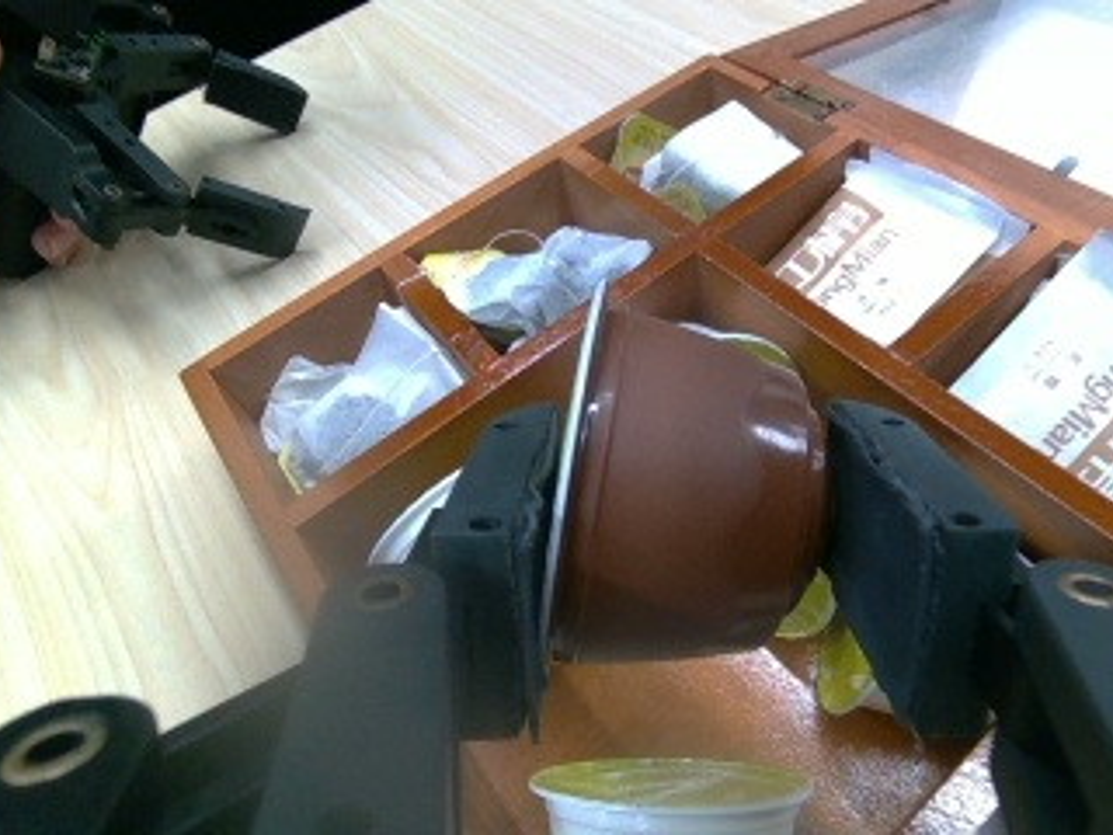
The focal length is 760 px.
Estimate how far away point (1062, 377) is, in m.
0.167
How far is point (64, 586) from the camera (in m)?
0.230
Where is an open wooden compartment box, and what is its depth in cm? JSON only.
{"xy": [728, 276], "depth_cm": 19.4}
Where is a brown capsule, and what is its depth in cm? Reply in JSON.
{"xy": [683, 506], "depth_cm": 8.6}
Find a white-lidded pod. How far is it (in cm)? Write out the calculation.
Pixel: (669, 791)
Edges: (537, 796), (808, 796)
Size in the image = 808 − 537 = 271 px
True size ≈ 4.7 cm
Distance from the camera = focal length × true size ÷ size in the image = 760 × 4.7 ÷ 271 = 13.2 cm
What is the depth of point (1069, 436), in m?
0.163
